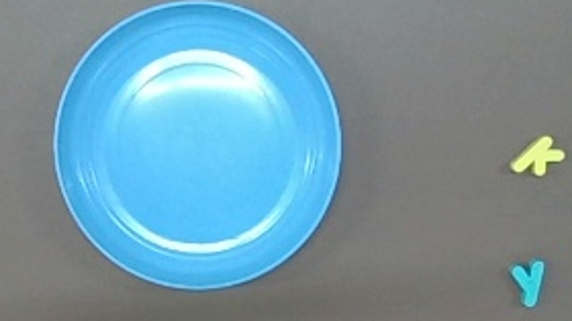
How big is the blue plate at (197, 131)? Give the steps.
Actual size ≈ 19.7 cm
Opposite edges: (198, 3), (198, 289)
Apparent size = 289 - 3 = 286 px
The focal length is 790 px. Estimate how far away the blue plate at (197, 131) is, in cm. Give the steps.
Depth = focal length * actual size / apparent size = 790 * 19.7 / 286 = 54.4 cm
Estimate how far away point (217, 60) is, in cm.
55.3
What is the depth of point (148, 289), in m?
0.586
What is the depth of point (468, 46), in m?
0.555
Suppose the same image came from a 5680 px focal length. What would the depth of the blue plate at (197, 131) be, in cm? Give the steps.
Depth = focal length * actual size / apparent size = 5680 * 19.7 / 286 = 391.2 cm
